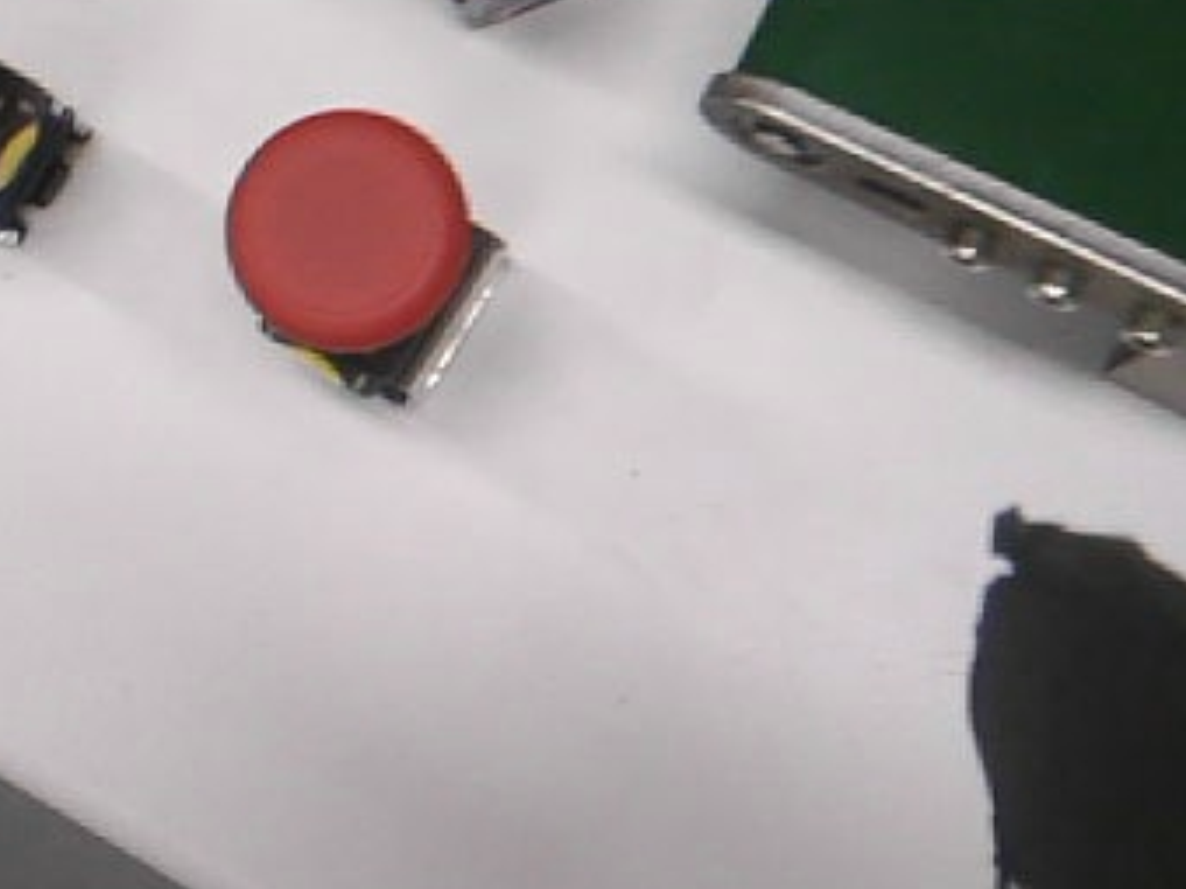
The width of the red button at x=351, y=215 is 3.7 centimetres.
The red button at x=351, y=215 has a depth from the camera of 26.3 centimetres.
